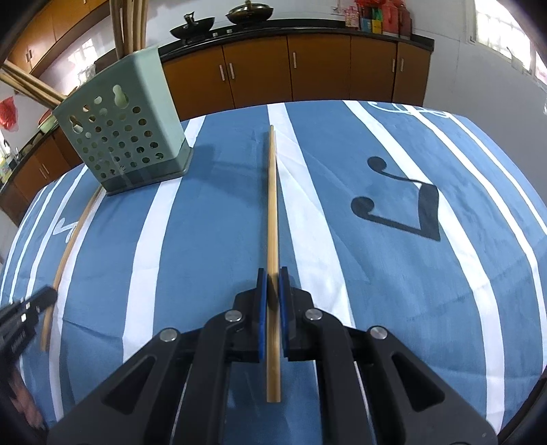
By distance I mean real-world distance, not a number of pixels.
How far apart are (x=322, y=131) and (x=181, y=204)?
18.4 centimetres

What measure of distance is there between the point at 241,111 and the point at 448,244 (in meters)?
0.32

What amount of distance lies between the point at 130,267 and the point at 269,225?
0.12 meters

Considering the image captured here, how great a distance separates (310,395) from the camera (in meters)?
0.08

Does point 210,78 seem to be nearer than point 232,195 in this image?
No

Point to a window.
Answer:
(505,30)

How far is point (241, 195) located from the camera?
0.18 metres

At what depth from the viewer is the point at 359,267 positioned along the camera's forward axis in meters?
0.13

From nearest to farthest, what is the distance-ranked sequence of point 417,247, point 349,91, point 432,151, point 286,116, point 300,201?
point 417,247
point 300,201
point 432,151
point 286,116
point 349,91

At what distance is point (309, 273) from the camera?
0.13 m

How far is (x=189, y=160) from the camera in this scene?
0.22m

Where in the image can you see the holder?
(126, 134)

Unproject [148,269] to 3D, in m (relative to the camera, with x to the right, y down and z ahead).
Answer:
(-0.099, 0.037, 0.143)

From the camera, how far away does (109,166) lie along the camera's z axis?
182mm

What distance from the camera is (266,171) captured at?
0.20 metres

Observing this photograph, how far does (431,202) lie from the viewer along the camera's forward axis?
0.15m

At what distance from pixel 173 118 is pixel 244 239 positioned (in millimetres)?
154

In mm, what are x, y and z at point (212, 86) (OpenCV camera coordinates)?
(-367, -830, 1045)

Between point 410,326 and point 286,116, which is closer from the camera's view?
point 410,326
